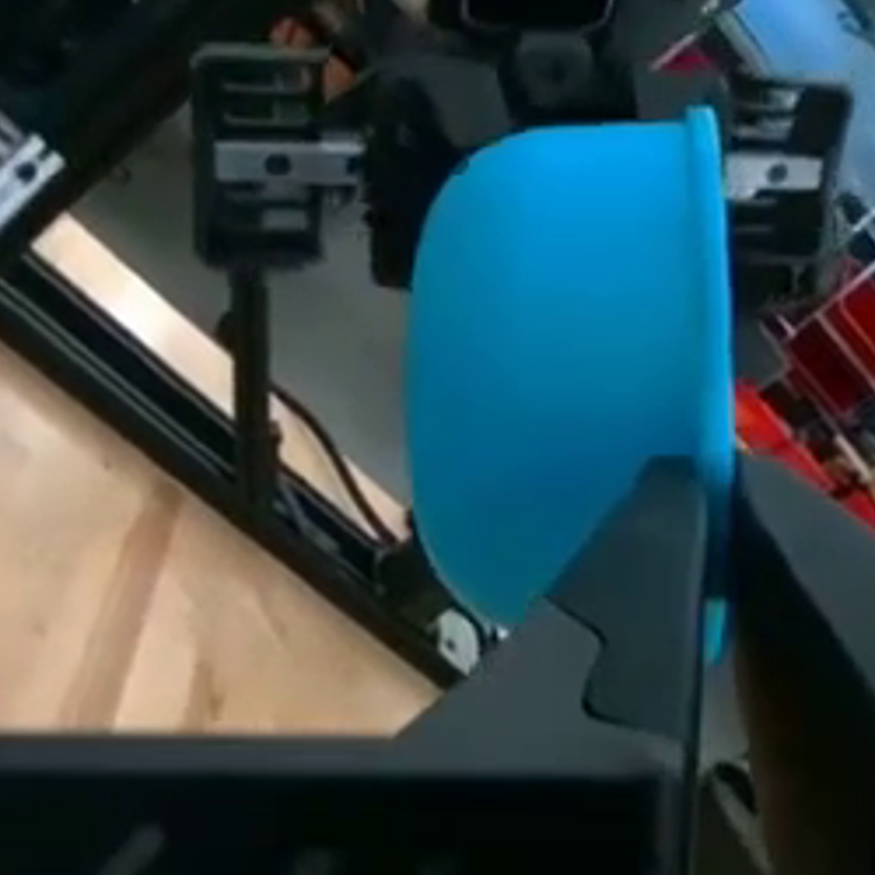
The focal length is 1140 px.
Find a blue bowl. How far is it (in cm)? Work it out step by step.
Position in the image: (568, 285)
Endpoints: (407, 381), (729, 381)
Span in the image = 729 - 407 = 322 px
Real span ≈ 3.3 cm
Depth = focal length · real span / span in the image = 1140 · 3.3 / 322 = 11.7 cm
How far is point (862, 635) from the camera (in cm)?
6.9
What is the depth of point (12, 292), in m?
0.654
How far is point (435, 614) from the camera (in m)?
0.785
